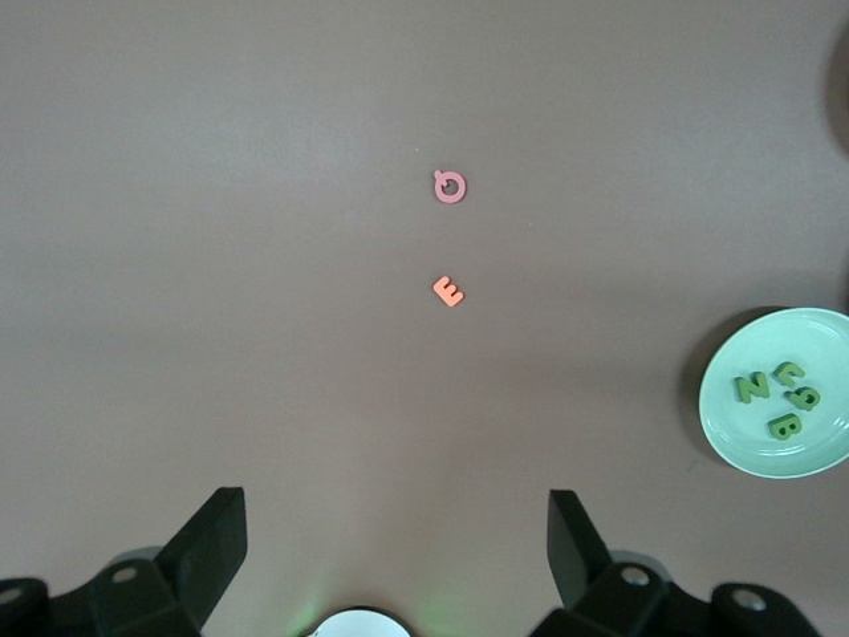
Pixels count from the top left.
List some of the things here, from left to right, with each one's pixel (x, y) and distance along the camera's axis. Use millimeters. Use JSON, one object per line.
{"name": "green letter", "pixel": [758, 385], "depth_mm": 574}
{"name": "green letter", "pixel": [787, 372], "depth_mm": 570}
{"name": "green letter", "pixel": [788, 425], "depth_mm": 581}
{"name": "green letter", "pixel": [805, 398], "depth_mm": 575}
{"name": "light green plate", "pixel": [817, 340], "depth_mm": 564}

